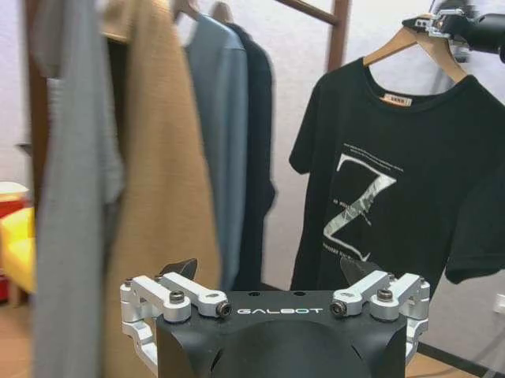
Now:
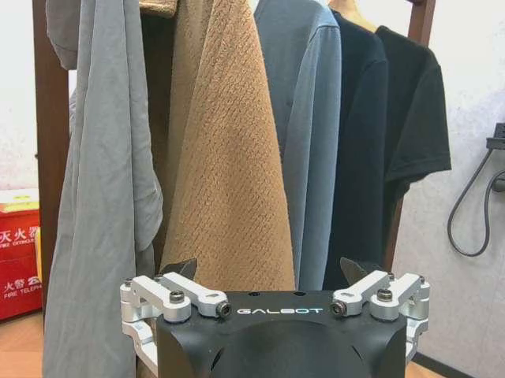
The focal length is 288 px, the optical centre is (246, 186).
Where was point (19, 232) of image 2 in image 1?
out of view
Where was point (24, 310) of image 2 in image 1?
out of view
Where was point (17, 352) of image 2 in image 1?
out of view
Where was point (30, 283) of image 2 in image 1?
out of view
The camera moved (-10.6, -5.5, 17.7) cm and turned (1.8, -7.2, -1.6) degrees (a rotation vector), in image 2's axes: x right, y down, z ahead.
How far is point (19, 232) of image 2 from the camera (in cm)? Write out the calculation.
Match in image 1: out of view, so can't triangulate
Depth by eye ≈ 122.4 cm
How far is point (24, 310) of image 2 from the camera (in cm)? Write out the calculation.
Match in image 1: out of view, so can't triangulate
Depth by eye ≈ 131.5 cm
